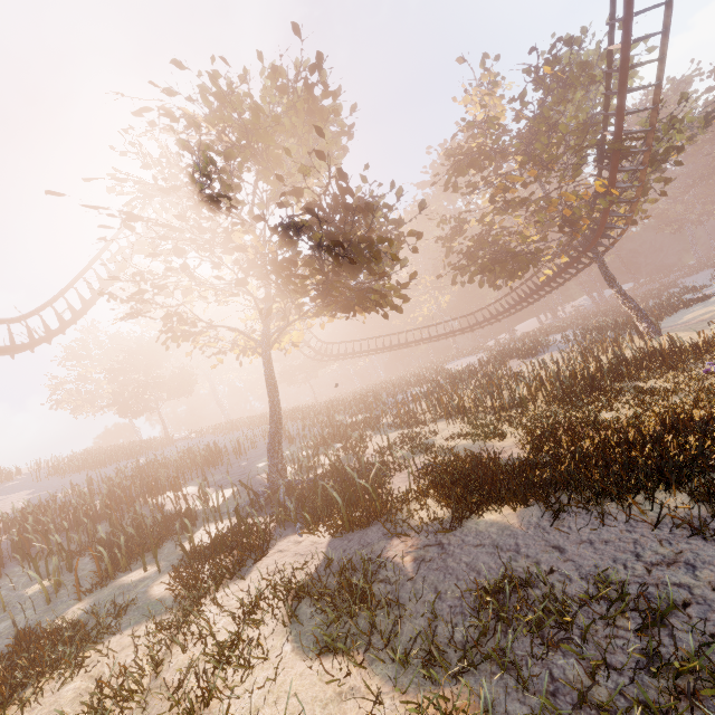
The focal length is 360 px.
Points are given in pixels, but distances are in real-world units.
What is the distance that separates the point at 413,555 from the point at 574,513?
9.72ft

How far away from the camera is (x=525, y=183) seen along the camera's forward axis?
21.3m

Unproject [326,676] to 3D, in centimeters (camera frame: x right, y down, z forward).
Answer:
(-39, 401, 450)

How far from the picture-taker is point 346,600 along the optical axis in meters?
5.61

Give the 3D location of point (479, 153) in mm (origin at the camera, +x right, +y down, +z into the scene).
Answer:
(7747, -12912, 22641)

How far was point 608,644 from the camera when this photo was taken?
342 centimetres

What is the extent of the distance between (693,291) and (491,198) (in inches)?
1305

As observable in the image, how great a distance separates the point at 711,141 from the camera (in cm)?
5641

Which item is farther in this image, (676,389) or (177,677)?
(676,389)

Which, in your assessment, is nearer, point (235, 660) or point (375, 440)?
point (235, 660)

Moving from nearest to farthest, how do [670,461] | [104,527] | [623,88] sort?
1. [670,461]
2. [104,527]
3. [623,88]

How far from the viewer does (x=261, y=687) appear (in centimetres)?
459

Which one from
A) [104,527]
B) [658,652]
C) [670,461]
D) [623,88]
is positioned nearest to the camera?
[658,652]

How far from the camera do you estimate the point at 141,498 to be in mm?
16844

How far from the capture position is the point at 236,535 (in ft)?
30.9

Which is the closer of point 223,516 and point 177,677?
point 177,677

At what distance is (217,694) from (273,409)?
8983mm

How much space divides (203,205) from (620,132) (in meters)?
19.6

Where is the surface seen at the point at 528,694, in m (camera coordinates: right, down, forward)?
(1.68, 3.29, 3.49)

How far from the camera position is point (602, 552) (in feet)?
16.8

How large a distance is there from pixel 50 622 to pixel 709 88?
81277mm

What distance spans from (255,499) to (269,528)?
11.9 ft

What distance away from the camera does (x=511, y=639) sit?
12.9 feet
